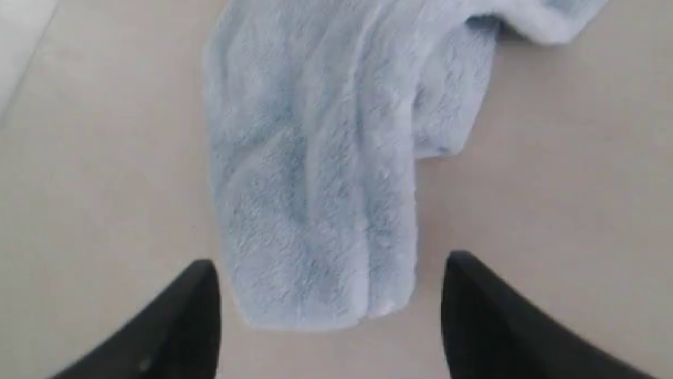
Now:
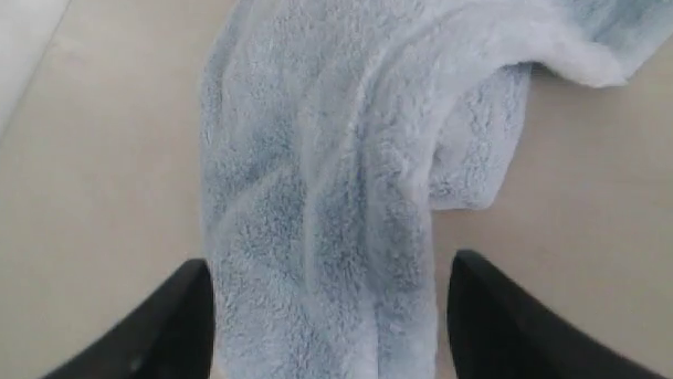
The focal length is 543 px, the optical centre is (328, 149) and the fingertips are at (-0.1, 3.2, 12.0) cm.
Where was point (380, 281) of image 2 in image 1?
[372, 203]
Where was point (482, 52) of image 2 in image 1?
[457, 2]
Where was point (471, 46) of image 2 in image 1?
out of view
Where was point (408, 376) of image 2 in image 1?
[393, 284]
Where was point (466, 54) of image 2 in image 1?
[445, 4]
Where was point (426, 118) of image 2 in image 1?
[412, 57]
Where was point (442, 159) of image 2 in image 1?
[422, 103]
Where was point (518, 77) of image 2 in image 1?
[486, 40]
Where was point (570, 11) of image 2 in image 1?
out of view
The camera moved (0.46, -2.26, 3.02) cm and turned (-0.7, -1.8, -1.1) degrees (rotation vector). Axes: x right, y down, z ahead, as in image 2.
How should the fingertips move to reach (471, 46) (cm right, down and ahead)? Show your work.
Match in image 1: out of view, so can't triangulate
Estimated depth ≈ 16.8 cm
Right of the camera = (x - centre x) × depth / focal length = (471 - 328) × 16.8 / 543 = 4.4 cm
Down from the camera = (y - centre y) × depth / focal length = (46 - 149) × 16.8 / 543 = -3.2 cm
From the fingertips = (right, down, depth) - fingertips = (4.4, -3.2, 16.8) - (-0.1, 3.2, 12.0) = (4.5, -6.4, 4.8) cm
If I closed now, would that point be between the fingertips? no
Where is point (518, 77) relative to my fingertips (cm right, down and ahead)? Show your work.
Match in image 1: (486, 40)
Lens distortion: small
With the camera's turn undone = (486, 40) rotated by (0.7, 1.8, 1.1) degrees = (507, 35)
Parallax in y = 35 - 77 = -42 px
Pixels from centre = 35 - 149 = -114 px
Depth = (focal length × move down - pixels from centre × move ahead) / parallax = (543 × (-2.26) - (-114) × 3.02) / (-42) = (-1227.18 - (-344.28)) / (-42) = -882.9 / (-42) = 21.0 cm
Right of the camera = (x - centre x) × depth / focal length = (518 - 328) × 21.0 / 543 = 7.3 cm
Down from the camera = (y - centre y) × depth / focal length = (77 - 149) × 21.0 / 543 = -2.8 cm
From the fingertips = (right, down, depth) - fingertips = (7.3, -2.8, 21.0) - (-0.1, 3.2, 12.0) = (7.4, -6.0, 9.0) cm
If I closed now, would that point be between the fingertips? no
